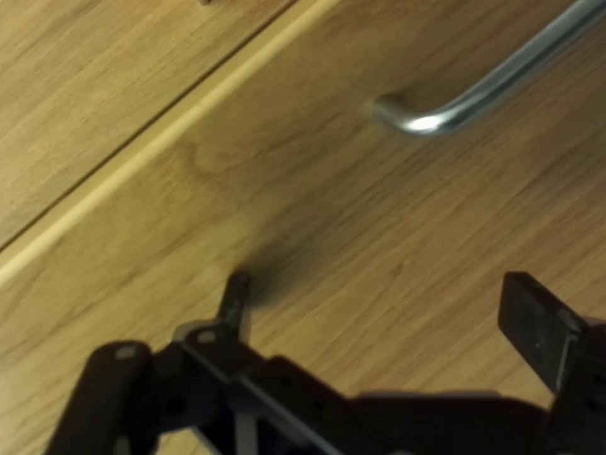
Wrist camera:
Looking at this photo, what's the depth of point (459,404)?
3.7 in
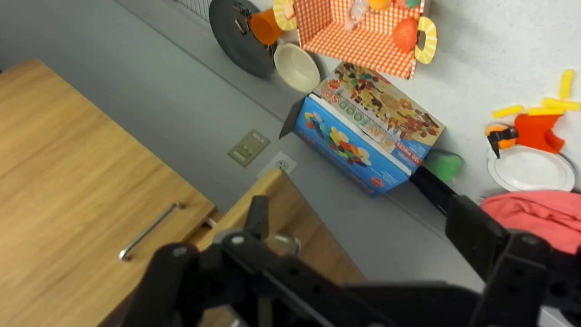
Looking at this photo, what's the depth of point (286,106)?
40.5 in
